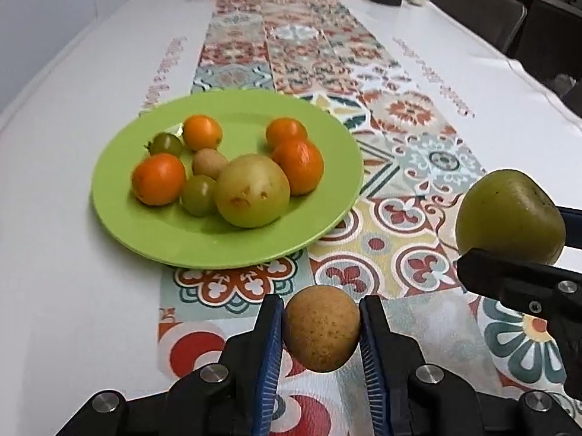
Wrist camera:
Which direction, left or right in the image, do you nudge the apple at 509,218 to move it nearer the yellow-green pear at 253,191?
Left.
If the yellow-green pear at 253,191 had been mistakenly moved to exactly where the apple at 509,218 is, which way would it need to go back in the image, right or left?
Left.
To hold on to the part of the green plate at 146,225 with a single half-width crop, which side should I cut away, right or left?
Right.
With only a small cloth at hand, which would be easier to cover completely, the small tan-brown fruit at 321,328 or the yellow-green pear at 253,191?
The small tan-brown fruit.
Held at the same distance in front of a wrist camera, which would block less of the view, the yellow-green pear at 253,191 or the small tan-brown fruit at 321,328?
The small tan-brown fruit.
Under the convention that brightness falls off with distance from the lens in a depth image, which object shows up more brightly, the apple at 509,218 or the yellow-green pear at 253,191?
The apple.
